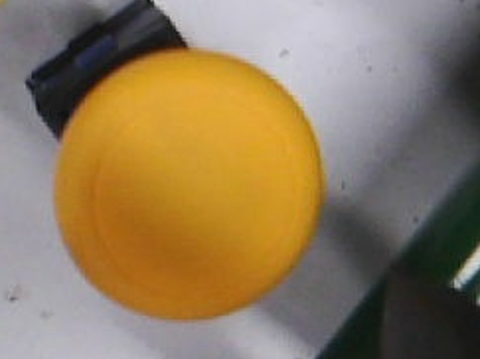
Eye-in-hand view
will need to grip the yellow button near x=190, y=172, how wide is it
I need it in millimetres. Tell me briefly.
Maybe 37 mm.
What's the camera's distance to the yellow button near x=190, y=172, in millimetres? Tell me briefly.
Approximately 133 mm.
